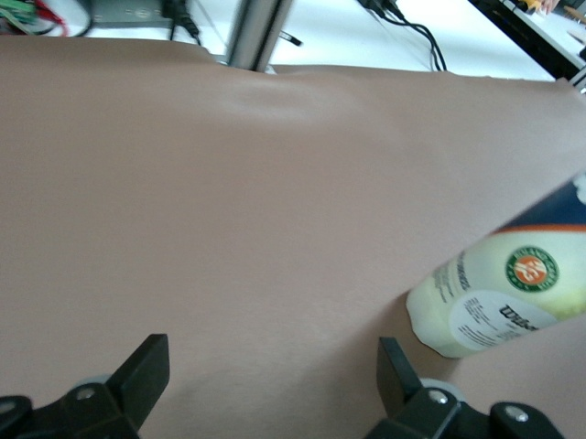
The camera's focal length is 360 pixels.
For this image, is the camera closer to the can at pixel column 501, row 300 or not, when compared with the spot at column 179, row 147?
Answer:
Yes.
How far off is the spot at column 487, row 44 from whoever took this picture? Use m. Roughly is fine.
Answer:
1.01 meters.
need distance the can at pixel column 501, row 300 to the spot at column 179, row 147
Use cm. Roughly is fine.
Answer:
28 centimeters.
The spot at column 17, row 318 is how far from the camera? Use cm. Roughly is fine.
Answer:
20 centimeters.
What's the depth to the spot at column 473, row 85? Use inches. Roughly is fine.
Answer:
29 inches.
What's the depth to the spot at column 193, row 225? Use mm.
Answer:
277 millimeters.
